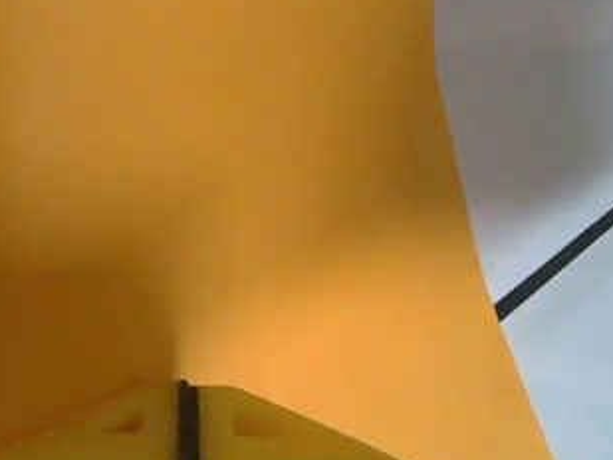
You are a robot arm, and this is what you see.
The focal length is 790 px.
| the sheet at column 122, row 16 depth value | 3 inches |
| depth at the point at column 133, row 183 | 4 inches |
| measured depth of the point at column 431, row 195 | 5 inches |
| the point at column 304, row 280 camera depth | 5 inches |
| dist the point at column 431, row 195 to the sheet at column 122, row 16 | 3 inches |
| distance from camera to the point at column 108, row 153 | 3 inches |
